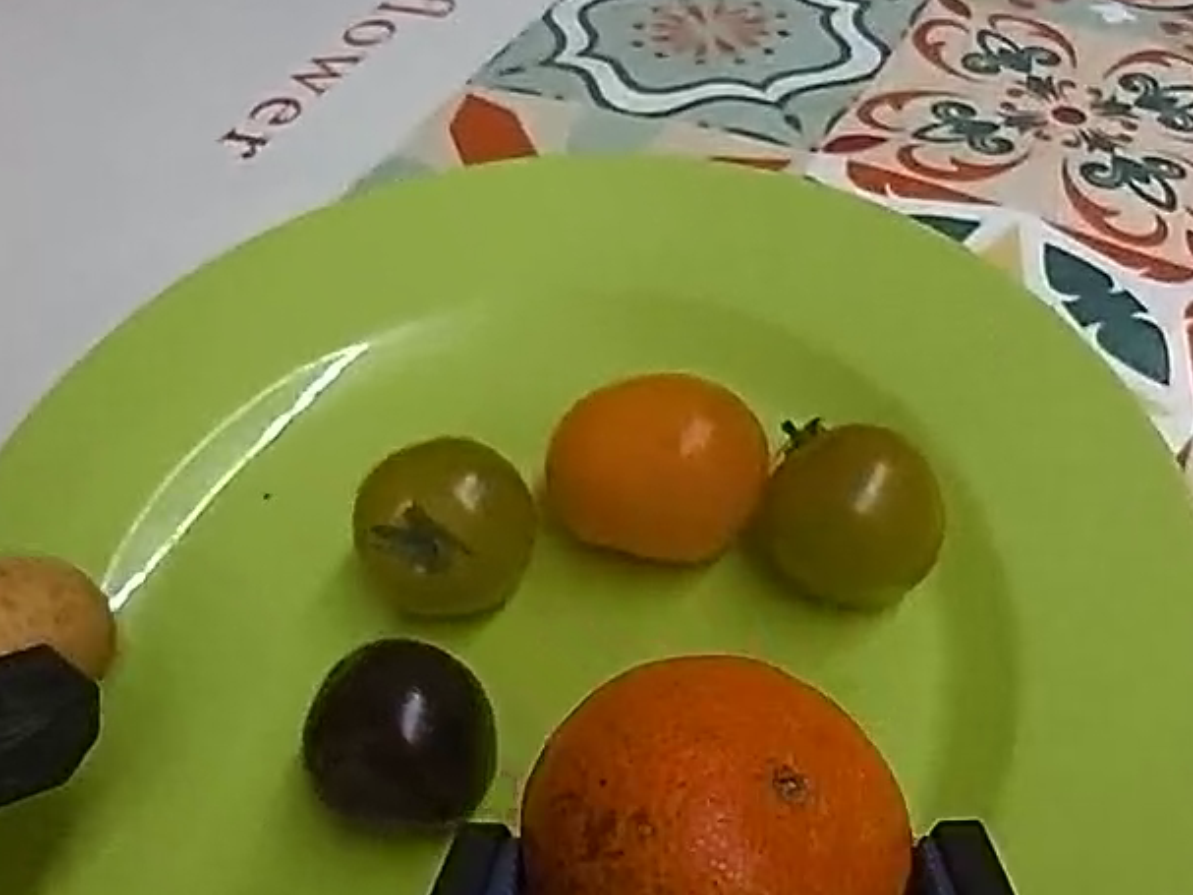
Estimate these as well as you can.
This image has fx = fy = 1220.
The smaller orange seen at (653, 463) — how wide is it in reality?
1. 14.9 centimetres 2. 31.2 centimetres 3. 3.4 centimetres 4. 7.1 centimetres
3

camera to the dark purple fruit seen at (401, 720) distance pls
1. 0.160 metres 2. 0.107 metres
1

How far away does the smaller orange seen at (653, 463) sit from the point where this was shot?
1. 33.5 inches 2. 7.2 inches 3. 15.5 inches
2

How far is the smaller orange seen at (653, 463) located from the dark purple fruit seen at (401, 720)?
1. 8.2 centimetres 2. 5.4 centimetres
2

